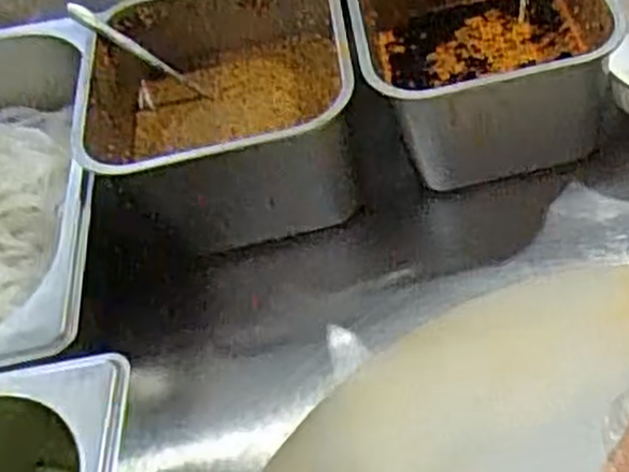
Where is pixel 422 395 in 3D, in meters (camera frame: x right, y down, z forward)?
(0.062, 0.088, 0.468)

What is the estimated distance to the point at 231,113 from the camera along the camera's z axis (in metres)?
0.56

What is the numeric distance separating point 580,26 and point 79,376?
1.194 ft

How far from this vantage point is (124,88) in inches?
22.19

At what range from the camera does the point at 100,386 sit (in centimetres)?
41.4

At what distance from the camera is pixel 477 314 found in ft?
1.56

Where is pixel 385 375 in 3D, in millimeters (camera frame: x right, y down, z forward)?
(42, 77, 471)

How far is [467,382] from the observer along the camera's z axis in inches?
18.44

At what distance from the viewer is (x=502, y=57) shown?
0.54m

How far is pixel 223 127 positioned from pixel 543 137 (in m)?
0.21

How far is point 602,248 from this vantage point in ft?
1.66

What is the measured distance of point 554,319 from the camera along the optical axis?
469 millimetres

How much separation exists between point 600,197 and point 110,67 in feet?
1.07

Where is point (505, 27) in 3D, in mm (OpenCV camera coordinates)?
(134, -146, 555)

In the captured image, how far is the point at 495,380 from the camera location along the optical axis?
46.7cm
